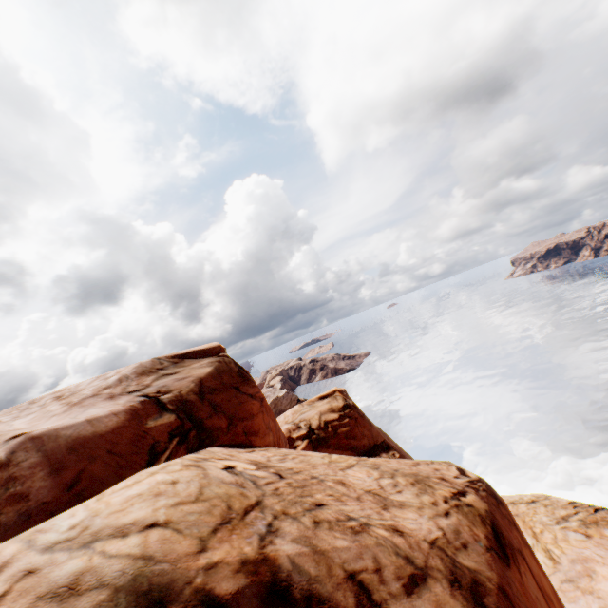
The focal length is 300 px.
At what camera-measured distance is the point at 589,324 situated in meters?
73.2

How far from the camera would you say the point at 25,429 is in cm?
725

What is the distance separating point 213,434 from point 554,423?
53.5 m

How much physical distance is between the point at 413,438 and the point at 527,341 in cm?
4695

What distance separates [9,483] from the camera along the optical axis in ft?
18.4

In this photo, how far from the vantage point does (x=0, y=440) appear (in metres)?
6.36

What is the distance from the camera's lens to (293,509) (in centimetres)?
506

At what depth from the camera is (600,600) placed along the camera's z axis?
976cm

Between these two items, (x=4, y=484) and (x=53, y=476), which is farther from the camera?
(x=53, y=476)

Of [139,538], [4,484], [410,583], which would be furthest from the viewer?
[4,484]

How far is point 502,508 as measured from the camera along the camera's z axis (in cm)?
784

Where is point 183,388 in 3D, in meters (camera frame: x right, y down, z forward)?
(-4.23, 2.96, 10.70)

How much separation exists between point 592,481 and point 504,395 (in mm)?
25474

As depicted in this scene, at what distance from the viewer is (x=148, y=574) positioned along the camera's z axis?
9.91 ft

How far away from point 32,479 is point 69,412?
303 cm

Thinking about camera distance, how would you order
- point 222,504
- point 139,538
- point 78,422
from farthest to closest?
1. point 78,422
2. point 222,504
3. point 139,538

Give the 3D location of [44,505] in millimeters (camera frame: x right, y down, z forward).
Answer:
(-4751, 3691, 5559)

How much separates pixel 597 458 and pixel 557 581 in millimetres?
35554

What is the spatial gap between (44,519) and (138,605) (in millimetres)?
4180

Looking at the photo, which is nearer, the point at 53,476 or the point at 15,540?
the point at 15,540

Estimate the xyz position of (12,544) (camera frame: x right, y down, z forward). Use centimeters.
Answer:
(-331, 273, 345)

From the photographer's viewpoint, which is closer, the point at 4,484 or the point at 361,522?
the point at 361,522

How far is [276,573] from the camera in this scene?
11.5 ft
